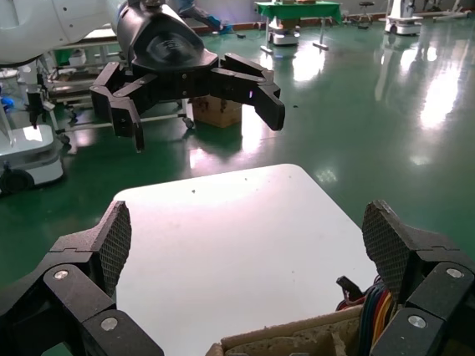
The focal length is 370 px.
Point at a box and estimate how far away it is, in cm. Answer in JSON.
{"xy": [217, 112], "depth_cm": 290.7}
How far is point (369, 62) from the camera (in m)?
4.18
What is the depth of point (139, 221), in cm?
86.9
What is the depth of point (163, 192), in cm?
96.2
